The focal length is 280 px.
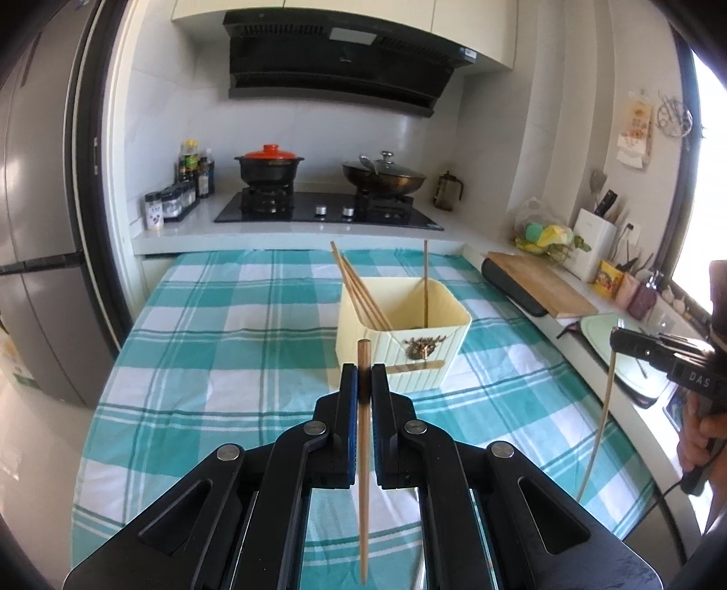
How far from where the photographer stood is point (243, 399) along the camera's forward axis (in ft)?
1.114

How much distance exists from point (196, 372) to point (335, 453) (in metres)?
0.375

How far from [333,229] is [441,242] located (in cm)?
33.5

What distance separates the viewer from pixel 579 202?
0.772 metres

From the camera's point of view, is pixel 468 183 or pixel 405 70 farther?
pixel 468 183

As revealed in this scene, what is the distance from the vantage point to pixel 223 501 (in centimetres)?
5.0

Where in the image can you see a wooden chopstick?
(363, 459)

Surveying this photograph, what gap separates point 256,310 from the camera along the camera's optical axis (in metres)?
0.508

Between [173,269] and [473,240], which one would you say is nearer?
[173,269]

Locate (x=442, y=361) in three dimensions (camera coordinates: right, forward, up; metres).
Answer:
(0.113, 0.371, -0.084)

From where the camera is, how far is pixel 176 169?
0.841 metres

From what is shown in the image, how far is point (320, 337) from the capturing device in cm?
47.1

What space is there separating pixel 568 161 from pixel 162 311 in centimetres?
134.2

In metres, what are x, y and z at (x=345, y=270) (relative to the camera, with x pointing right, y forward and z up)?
(-0.022, 0.397, 0.042)

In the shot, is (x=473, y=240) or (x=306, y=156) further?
(x=306, y=156)

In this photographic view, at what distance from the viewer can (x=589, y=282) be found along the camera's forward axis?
30.96 inches

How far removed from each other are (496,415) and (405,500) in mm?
201

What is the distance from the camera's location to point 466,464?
69 millimetres
